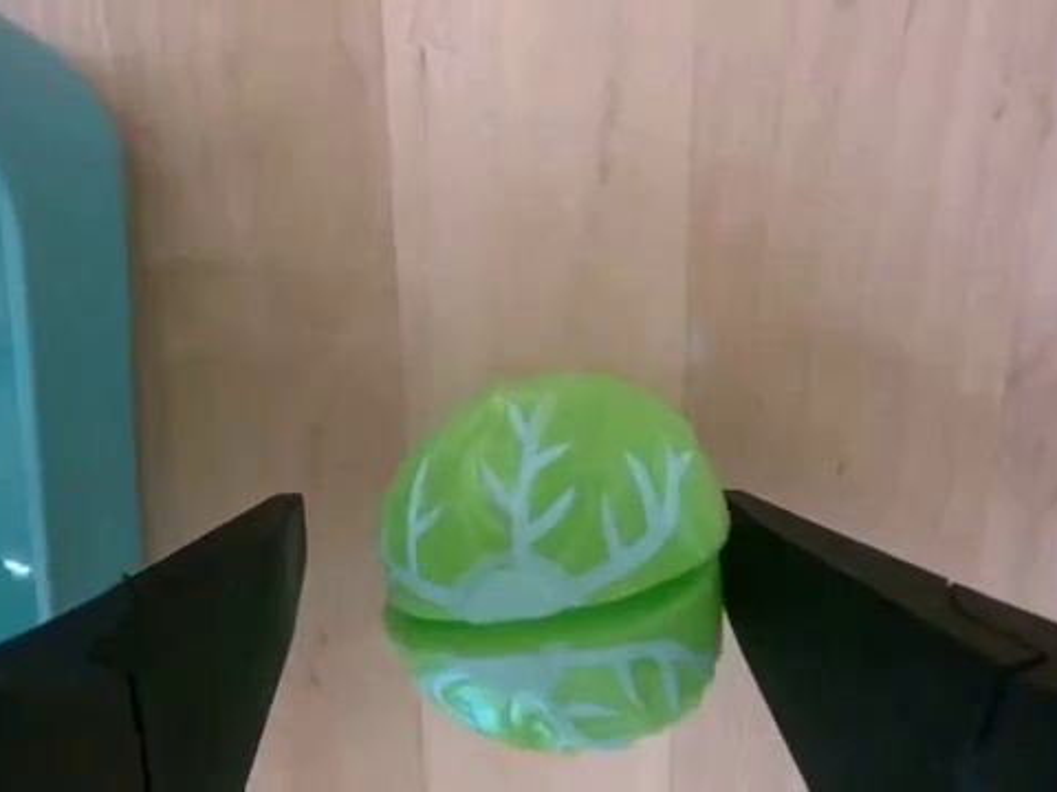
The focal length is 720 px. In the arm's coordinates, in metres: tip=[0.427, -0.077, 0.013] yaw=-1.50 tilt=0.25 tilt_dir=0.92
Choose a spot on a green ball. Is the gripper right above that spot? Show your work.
Green ball: at (553, 535)
Spot straight below the gripper: (505, 520)
Error right in the image ≈ 0.008 m
Error up in the image ≈ 0.006 m, after correcting for the viewing angle (in raw pixels, the point is below the landing spot)
Image right, in the arm's axes = (cos(yaw), sin(yaw)) = (cos(-1.50), sin(-1.50)) = (0.071, -0.997)
Image up, in the arm's axes = (-sin(yaw), cos(yaw)) = (0.997, 0.071)
Move = error right · image right + error up · image up = 0.008 · (0.071, -0.997) + 0.006 · (0.997, 0.071) = (0.007, -0.008) m
Target = tip + move = (0.427, -0.077) + (0.007, -0.008) = (0.434, -0.085) m
Length of the move = √(0.007² + (-0.008)²) = 0.011 m
Lined up (within 0.02 m)? 0.011 < 0.02, so yes
